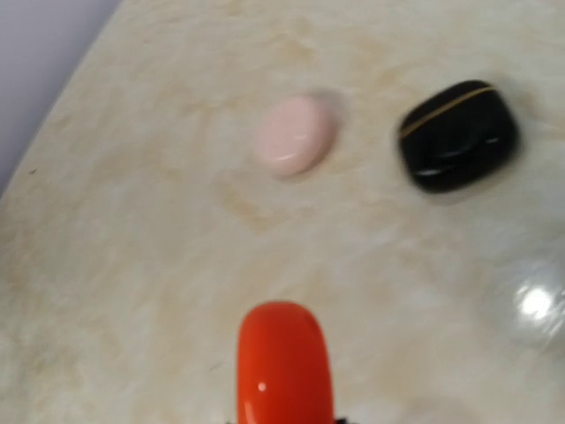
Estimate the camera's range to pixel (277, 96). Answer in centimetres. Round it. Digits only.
30
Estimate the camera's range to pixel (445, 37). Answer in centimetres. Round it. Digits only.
23
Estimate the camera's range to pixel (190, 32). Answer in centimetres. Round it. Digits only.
43
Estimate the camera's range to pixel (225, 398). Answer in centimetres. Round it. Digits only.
23
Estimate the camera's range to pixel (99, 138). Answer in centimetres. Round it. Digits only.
47
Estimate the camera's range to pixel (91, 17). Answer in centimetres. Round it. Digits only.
66
